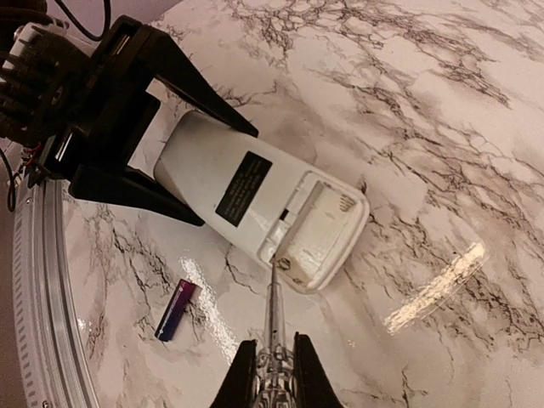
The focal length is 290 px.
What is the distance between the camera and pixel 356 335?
5.42 inches

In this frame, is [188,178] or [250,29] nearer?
[188,178]

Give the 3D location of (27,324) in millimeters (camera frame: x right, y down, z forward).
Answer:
(-258, 133, 226)

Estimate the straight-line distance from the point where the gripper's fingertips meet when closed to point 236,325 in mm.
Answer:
74

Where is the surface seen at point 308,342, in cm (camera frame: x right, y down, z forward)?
(1.3, 4.4, 8.5)

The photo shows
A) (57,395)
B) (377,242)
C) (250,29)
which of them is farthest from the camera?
(250,29)

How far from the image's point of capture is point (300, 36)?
0.874 ft

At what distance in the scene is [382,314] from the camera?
138 millimetres

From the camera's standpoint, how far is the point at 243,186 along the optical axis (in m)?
0.149

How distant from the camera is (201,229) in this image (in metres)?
0.200

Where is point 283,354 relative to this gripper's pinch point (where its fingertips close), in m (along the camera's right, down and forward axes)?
(0.003, -0.004, -0.011)

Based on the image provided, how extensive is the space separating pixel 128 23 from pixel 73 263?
219 millimetres

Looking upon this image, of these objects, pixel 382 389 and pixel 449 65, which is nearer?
pixel 382 389

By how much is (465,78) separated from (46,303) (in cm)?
43.2

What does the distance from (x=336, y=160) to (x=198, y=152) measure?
0.088m

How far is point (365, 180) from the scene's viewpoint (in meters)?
0.175

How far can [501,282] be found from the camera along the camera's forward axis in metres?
0.119

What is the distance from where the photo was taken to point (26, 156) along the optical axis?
349 millimetres

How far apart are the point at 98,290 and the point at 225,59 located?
0.260 m

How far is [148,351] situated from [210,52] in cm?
31.0

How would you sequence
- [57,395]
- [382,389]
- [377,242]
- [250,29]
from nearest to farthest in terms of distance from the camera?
[382,389] → [377,242] → [57,395] → [250,29]

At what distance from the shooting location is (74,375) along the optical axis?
0.181 meters

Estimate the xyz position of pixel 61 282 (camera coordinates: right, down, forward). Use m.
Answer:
(-0.198, 0.078, 0.231)

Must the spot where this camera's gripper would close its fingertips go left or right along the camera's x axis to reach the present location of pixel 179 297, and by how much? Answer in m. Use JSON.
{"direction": "left", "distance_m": 0.056}

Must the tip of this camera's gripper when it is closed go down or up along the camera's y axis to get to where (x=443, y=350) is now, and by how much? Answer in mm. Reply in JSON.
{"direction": "down", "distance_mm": 24}

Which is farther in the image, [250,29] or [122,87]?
[250,29]

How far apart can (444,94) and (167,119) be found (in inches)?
9.83
